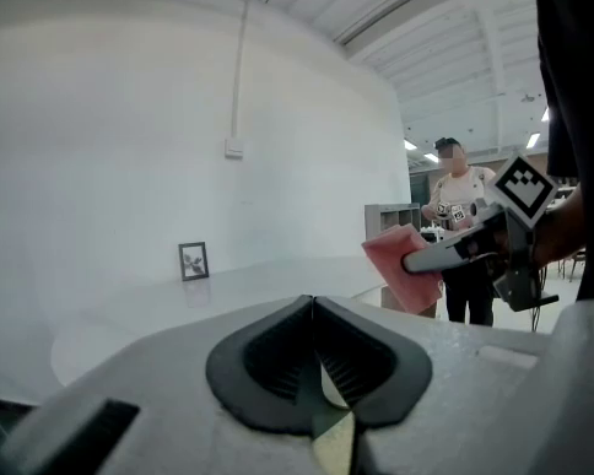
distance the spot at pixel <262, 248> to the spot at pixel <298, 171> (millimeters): 488
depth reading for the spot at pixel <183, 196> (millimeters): 716
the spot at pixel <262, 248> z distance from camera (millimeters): 937
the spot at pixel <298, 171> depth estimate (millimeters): 1027
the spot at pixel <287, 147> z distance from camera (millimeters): 973
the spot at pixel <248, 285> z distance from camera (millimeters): 695
